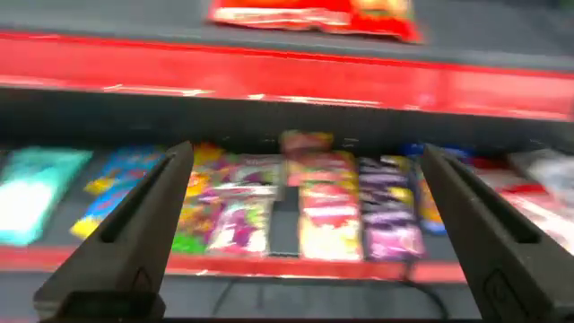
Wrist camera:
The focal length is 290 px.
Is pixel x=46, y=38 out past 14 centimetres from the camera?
Yes.
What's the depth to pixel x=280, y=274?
57 centimetres.
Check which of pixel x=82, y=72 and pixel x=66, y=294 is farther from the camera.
Pixel x=82, y=72.
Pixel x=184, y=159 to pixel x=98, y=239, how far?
4 centimetres.
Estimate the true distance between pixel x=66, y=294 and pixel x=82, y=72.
23 centimetres.
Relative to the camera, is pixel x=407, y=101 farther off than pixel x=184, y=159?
Yes.
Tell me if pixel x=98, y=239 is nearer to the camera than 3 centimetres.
No.
